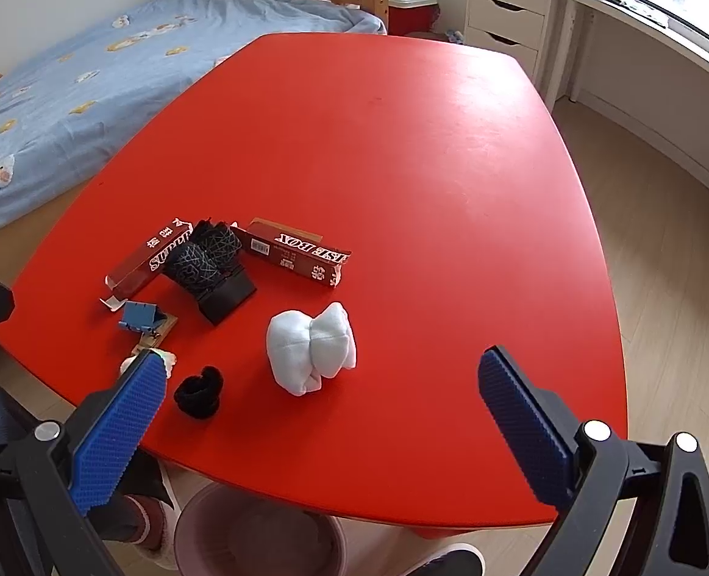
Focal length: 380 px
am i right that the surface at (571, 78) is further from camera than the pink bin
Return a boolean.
true
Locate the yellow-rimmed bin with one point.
I'd need a view that shows the yellow-rimmed bin, and this one doesn't.
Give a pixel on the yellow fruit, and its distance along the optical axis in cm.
I don't see the yellow fruit anywhere in the frame.
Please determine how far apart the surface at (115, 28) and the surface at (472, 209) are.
That's roughly 161.2 centimetres.
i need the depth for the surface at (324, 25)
Around 78.2 centimetres.
